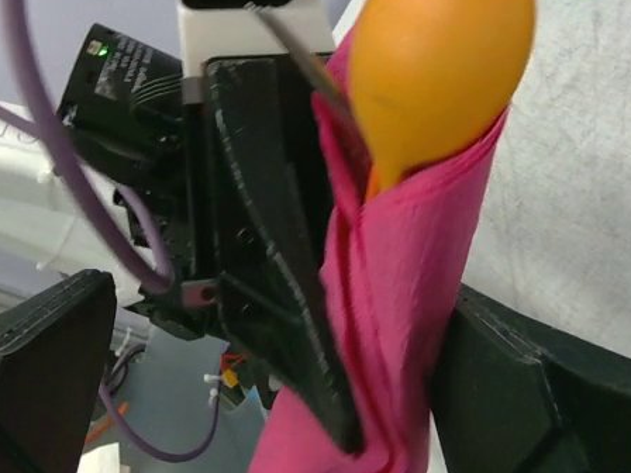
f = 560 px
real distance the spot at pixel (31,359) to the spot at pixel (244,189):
9.0 centimetres
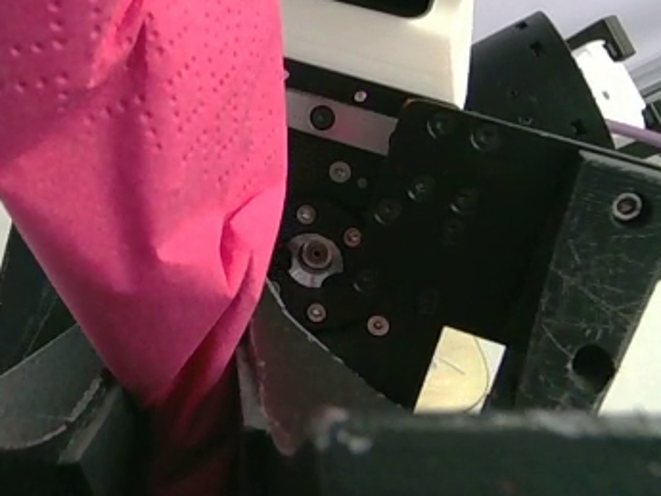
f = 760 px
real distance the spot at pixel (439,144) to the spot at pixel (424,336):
4.7 centimetres
